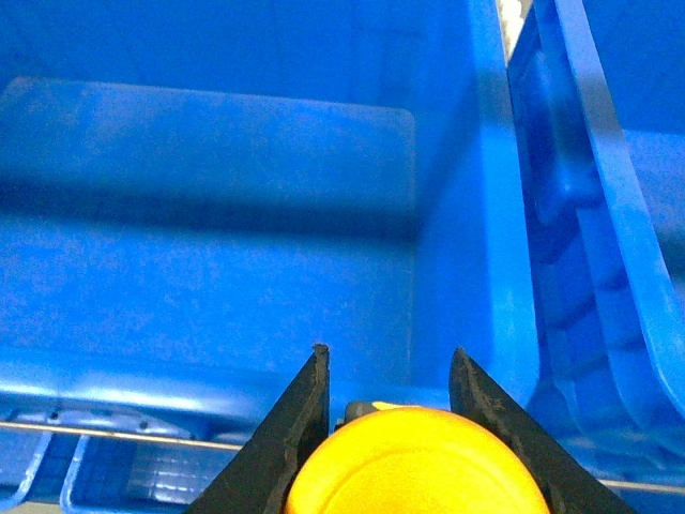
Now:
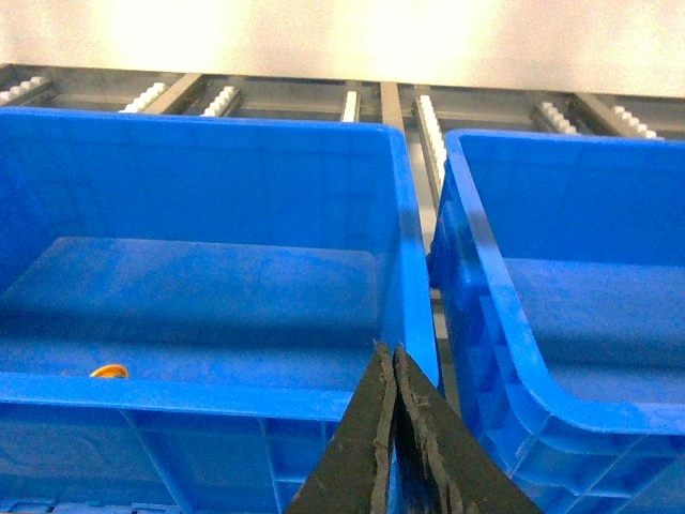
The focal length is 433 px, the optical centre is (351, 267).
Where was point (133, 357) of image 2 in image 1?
[124, 240]
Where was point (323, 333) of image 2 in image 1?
[349, 218]
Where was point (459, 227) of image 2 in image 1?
[558, 98]
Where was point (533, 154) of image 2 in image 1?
out of view
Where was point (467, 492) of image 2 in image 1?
on the gripper
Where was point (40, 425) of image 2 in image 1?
out of view
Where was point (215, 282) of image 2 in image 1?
[216, 145]
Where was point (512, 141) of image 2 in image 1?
out of view
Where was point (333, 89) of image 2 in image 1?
out of view
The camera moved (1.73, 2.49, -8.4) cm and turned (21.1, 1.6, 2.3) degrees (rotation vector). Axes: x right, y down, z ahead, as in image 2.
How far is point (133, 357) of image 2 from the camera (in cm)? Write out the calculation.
Match in image 1: (124, 240)
Lens distortion: small
Corrected for the turn = (124, 240) rotated by (-21.1, -1.6, -2.3) degrees = (98, 415)
Shift in y = 415 - 357 = 58 px
Pixels from centre = 415 - 267 = 148 px
Depth = (focal length · move down - pixels from centre · move ahead) / shift = (433 · 2.49 - 148 · (-8.4)) / 58 = (1078.17 - (-1243.2)) / 58 = 2321.37 / 58 = 40.0 cm
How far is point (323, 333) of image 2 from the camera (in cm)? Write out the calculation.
Match in image 1: (349, 218)
Lens distortion: small
Corrected for the turn = (349, 218) rotated by (-21.1, -1.6, -2.3) degrees = (338, 381)
Shift in y = 381 - 333 = 48 px
Pixels from centre = 381 - 267 = 114 px
Depth = (focal length · move down - pixels from centre · move ahead) / shift = (433 · 2.49 - 114 · (-8.4)) / 48 = (1078.17 - (-957.6)) / 48 = 2035.77 / 48 = 42.4 cm
